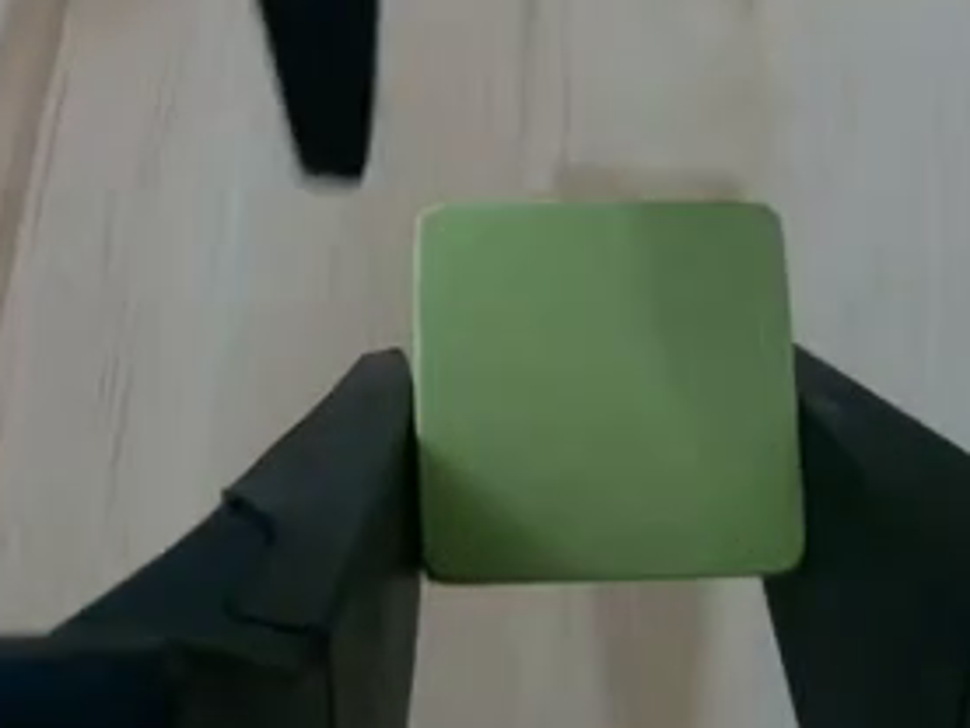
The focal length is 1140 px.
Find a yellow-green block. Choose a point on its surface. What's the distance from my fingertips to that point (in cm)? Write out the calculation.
Where the fingertips would meet: pixel (586, 411), depth ≈ 11.0 cm
Yellow-green block: pixel (600, 348), depth ≈ 8.8 cm
Ahead = object depth - fingertip depth = 8.8 - 11.0 = -2.2 cm
Right of the fingertips ≈ -0.1 cm
Down from the fingertips ≈ -0.9 cm
Distance = sqrt(ahead^2 + right^2 + down^2) = sqrt((-2.2)^2 + (-0.1)^2 + (-0.9)^2) = 2.4 cm
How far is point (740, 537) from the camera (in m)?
0.085
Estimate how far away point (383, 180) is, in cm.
18.6
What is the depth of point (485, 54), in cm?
19.9
